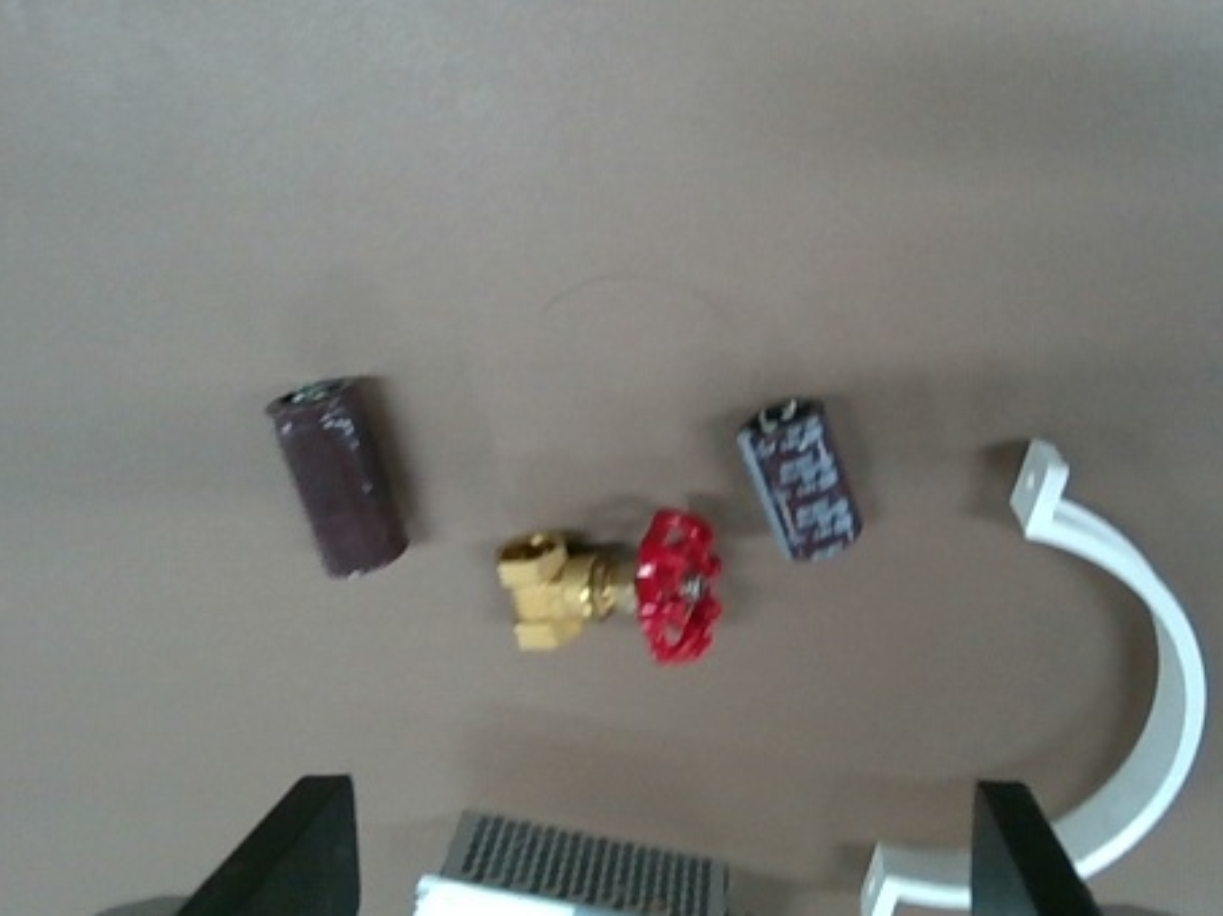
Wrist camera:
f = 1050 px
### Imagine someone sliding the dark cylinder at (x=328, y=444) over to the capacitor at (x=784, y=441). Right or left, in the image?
right

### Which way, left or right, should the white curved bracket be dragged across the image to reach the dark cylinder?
left

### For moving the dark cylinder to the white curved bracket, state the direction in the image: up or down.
down

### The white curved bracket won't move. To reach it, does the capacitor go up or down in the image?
down

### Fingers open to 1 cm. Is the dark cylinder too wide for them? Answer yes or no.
yes

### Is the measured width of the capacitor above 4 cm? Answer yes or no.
no

